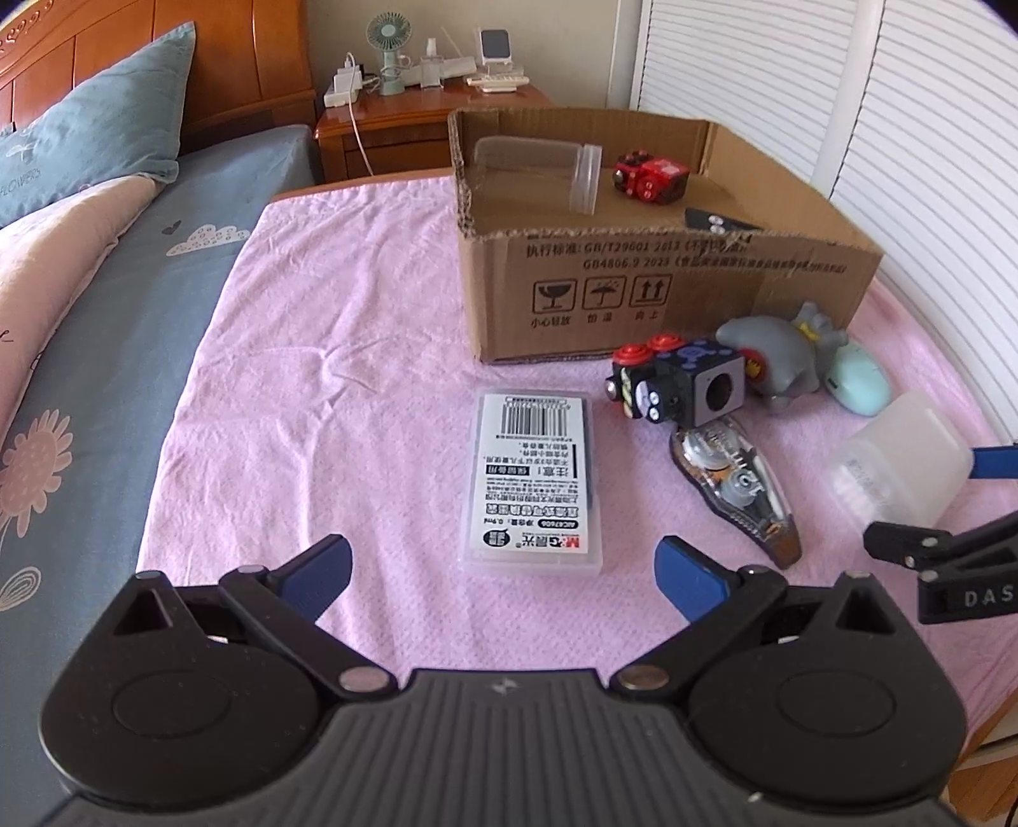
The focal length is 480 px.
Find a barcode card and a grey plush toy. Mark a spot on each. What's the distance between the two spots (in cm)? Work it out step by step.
Barcode card: pixel (532, 478), depth ≈ 19.2 cm
Grey plush toy: pixel (789, 357), depth ≈ 19.8 cm
Gap across the image ≈ 13.9 cm
Depth gap = 19.8 − 19.2 = 0.6 cm
Total distance = √(gap across the image² + depth gap²) = √(13.9² + 0.6²) = 13.9 cm
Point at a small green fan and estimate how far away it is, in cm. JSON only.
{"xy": [390, 30], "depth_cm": 74.0}
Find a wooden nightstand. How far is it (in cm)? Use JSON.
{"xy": [404, 133], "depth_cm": 76.4}
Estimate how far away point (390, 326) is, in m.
0.264
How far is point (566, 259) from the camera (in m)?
0.196
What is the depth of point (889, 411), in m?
0.178
